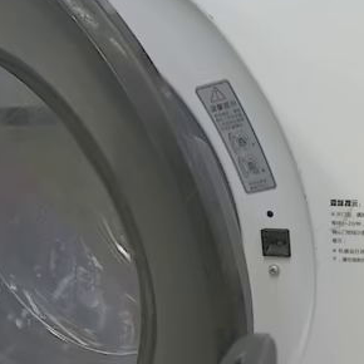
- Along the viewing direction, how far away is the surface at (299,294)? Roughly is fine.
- 463 millimeters.
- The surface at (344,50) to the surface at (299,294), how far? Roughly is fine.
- 179 millimeters.
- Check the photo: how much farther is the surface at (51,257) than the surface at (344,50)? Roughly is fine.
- 201 millimeters.
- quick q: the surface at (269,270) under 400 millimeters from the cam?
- No.
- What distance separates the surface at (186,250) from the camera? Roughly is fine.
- 411 millimeters.
